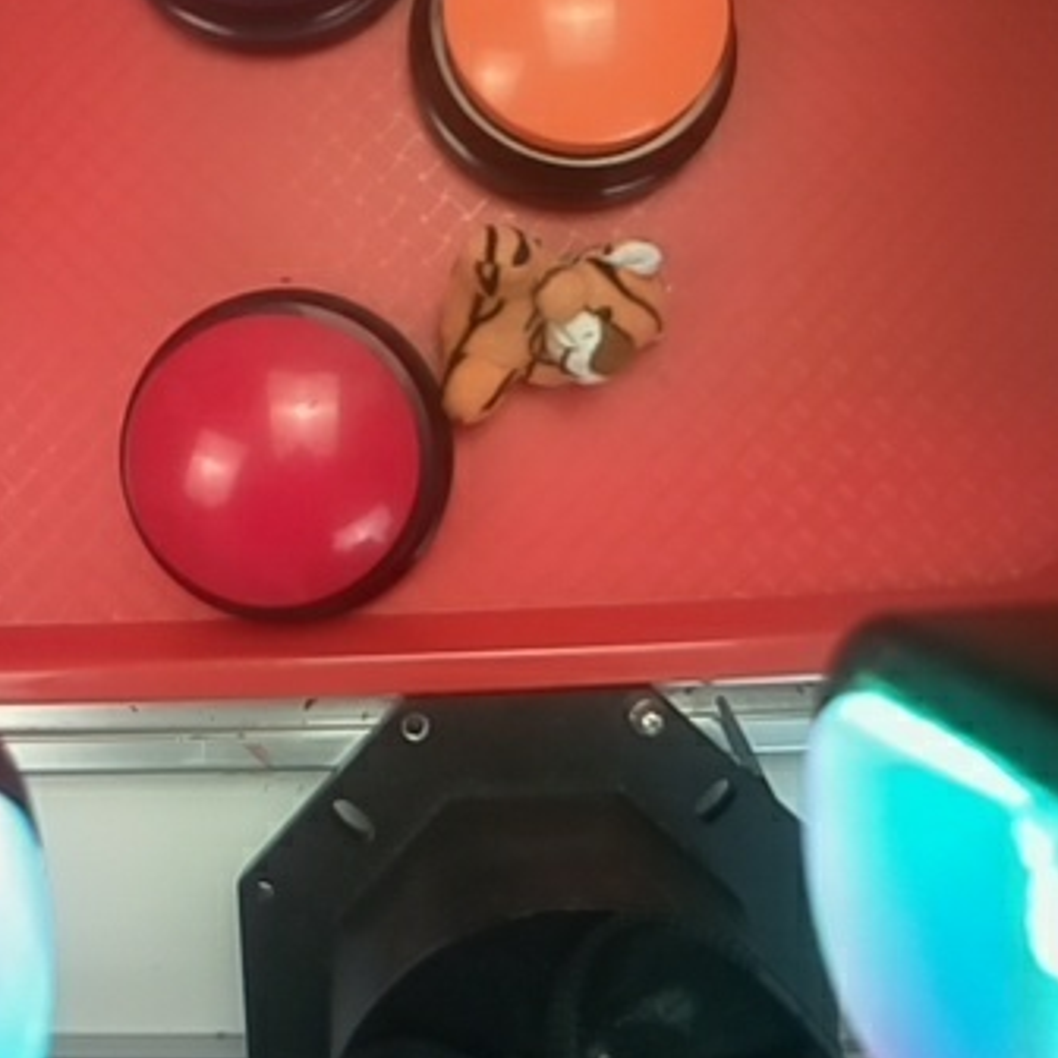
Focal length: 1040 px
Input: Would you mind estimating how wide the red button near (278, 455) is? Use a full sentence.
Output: The breadth of the red button near (278, 455) is about 8.1 centimeters.
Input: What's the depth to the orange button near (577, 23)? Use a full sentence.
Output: In this image, the depth of the orange button near (577, 23) is roughly 25.2 centimeters.
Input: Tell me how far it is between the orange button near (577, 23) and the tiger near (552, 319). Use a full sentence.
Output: Measured point to point, the orange button near (577, 23) and the tiger near (552, 319) are 7.3 centimeters apart.
